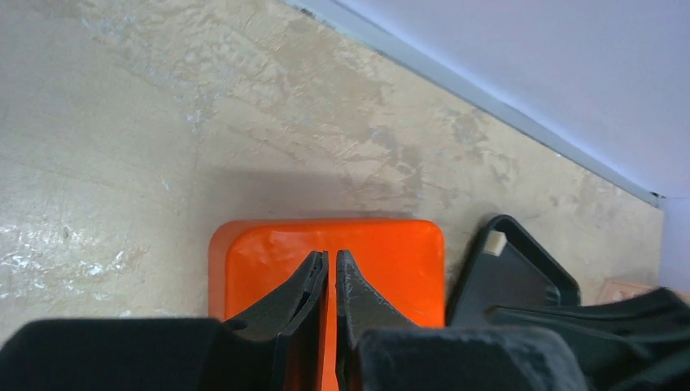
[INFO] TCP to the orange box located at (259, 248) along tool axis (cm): 4.3
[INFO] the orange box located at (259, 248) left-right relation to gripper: left
